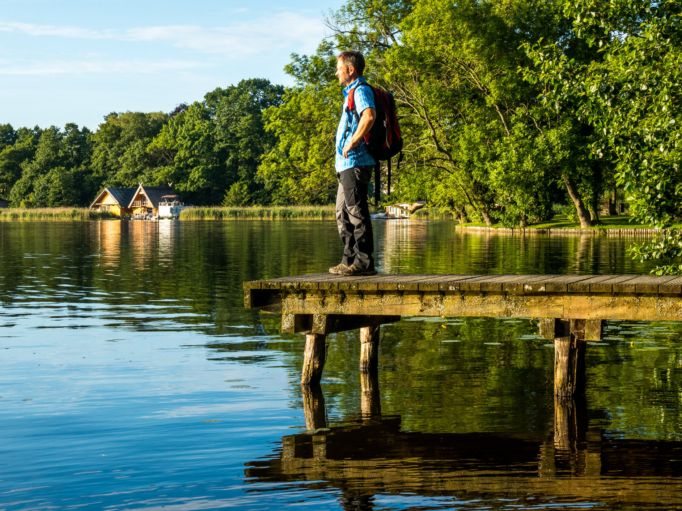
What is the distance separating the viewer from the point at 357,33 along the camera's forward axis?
54.3 m

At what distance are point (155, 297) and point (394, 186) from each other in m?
44.2

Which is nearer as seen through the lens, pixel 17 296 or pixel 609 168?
pixel 17 296

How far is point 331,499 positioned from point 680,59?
10103 millimetres

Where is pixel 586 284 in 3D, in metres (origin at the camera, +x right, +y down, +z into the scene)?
(2.31, 0.27, 7.50)

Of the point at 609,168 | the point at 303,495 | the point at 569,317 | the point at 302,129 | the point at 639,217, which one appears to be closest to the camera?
the point at 303,495

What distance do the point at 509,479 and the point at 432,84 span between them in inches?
1770

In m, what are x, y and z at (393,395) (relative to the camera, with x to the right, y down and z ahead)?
(0.55, 1.48, 8.41)

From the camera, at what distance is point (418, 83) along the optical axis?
163ft

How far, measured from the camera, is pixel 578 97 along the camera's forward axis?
1229 cm

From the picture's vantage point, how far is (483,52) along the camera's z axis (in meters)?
45.6

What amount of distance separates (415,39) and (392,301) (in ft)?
137

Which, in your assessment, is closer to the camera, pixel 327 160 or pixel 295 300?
pixel 295 300

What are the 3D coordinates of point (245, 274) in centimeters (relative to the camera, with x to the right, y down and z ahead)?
(-266, 52, 2217)

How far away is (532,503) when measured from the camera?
16.7 feet

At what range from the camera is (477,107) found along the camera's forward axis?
5024 cm

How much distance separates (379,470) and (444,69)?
45.9 metres

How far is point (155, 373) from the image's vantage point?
31.0 ft

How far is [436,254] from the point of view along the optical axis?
29434mm

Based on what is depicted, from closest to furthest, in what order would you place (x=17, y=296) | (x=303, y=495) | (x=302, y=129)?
(x=303, y=495) → (x=17, y=296) → (x=302, y=129)

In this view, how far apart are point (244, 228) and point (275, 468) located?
5624 centimetres

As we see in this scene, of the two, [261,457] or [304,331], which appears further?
[304,331]

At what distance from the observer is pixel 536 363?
1013 cm
